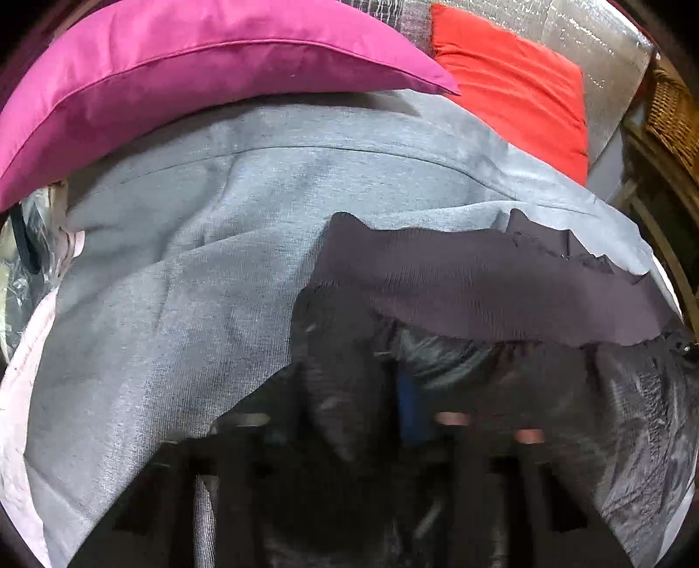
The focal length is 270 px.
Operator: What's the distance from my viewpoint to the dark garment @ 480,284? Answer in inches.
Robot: 5.0 inches
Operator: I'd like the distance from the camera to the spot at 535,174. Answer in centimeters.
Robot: 27.3 centimeters
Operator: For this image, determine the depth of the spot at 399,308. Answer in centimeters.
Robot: 11.9 centimeters
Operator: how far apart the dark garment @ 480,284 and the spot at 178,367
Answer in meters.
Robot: 0.167 meters
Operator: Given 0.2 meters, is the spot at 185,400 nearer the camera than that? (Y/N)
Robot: Y
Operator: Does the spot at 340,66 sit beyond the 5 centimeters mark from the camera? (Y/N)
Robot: Y
